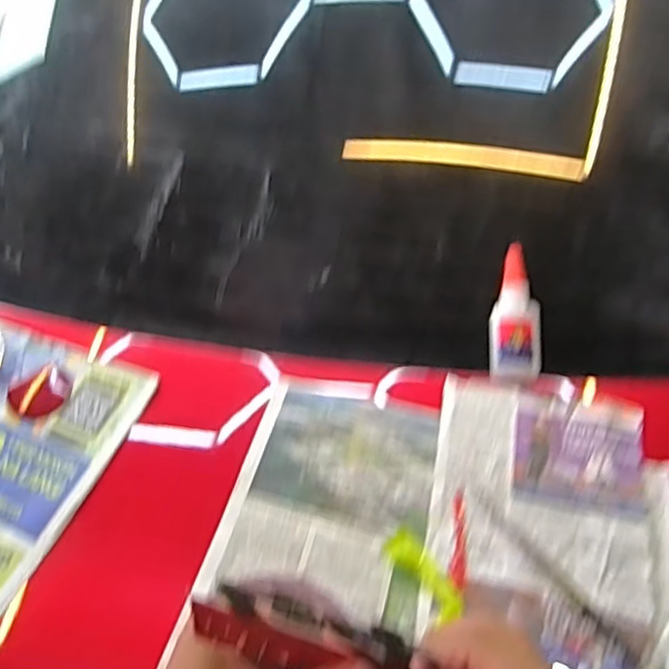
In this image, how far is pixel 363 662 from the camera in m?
0.333

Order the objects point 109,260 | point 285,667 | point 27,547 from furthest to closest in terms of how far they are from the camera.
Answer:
point 109,260, point 27,547, point 285,667

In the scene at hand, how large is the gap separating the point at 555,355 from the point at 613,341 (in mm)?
61

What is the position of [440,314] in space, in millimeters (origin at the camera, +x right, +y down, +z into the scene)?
(96, -18, 612)

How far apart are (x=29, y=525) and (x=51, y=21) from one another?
4.228 ft

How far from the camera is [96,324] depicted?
0.633 m

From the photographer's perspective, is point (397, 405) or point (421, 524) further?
point (397, 405)

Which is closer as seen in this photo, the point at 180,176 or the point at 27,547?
the point at 27,547

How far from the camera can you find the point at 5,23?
1.274 meters

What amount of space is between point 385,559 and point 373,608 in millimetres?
36

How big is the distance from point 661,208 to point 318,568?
46.2 centimetres

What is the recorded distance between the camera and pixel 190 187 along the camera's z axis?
0.669 metres

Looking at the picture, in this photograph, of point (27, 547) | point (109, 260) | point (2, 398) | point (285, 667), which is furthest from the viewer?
point (109, 260)

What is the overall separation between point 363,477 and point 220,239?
0.925 ft

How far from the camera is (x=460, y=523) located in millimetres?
498

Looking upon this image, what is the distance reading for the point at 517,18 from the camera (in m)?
1.807

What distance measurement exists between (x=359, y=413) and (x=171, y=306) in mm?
221

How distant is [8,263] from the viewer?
26.52 inches

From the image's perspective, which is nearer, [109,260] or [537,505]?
[537,505]

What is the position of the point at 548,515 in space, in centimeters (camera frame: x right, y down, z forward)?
(15.7, 13.5, 50.3)

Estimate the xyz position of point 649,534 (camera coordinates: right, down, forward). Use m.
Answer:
(0.224, 0.144, 0.493)

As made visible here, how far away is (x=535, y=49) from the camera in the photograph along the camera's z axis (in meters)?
1.819

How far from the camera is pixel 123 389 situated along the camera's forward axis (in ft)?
1.881
